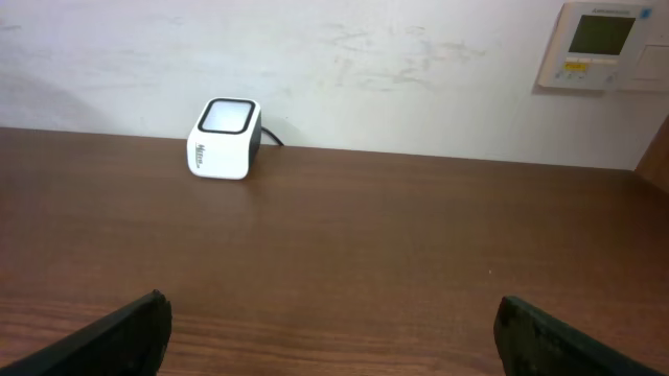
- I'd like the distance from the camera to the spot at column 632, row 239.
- Estimated at 0.435 metres.
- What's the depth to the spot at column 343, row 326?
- Roughly 0.290 metres.
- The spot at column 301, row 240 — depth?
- 0.390 metres or so.
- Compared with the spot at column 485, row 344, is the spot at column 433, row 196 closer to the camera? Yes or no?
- no
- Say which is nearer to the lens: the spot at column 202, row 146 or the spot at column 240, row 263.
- I'd say the spot at column 240, row 263.
